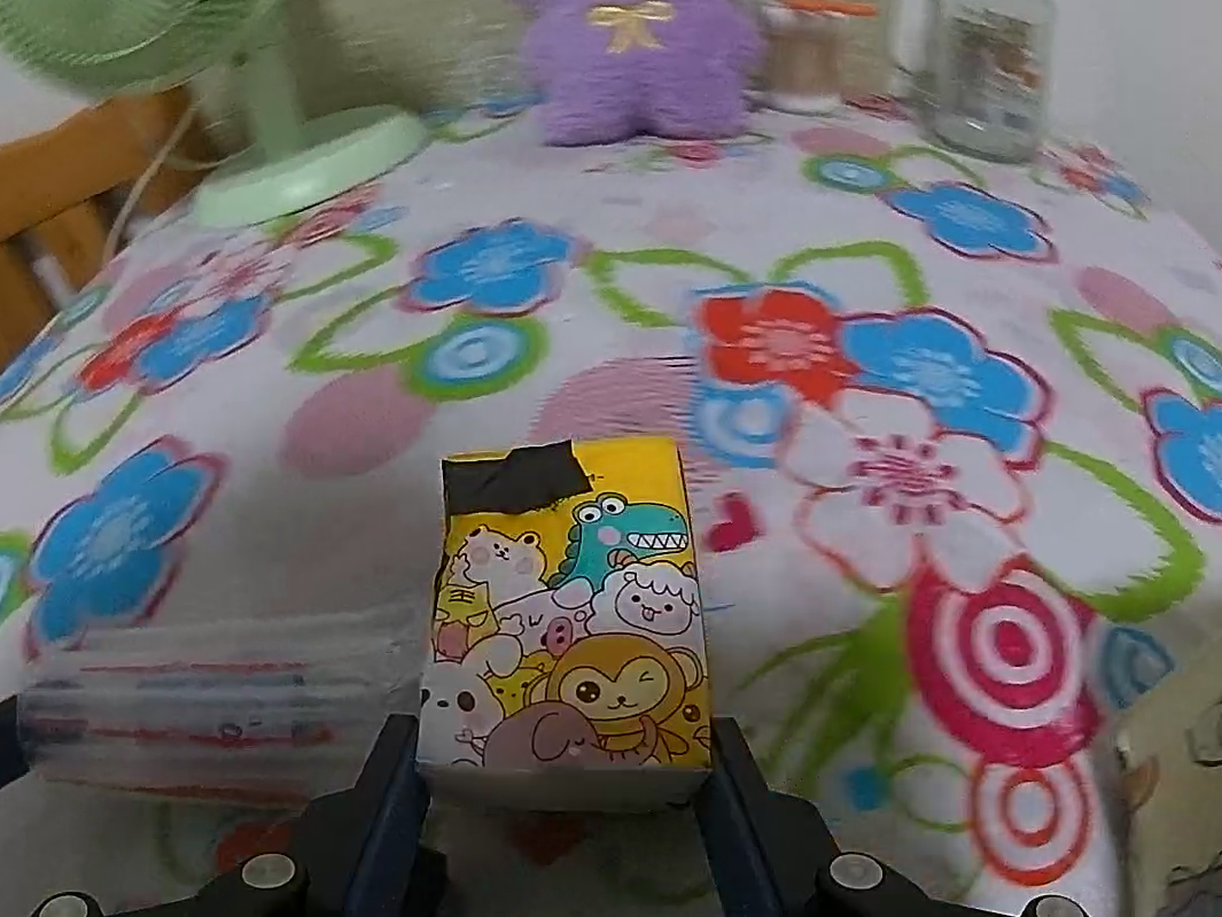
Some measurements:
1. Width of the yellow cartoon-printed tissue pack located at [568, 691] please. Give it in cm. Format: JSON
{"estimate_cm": 4.7}
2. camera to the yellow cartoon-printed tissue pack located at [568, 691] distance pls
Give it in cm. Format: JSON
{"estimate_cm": 11.3}
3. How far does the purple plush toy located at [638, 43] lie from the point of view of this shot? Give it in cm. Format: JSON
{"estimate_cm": 30.4}
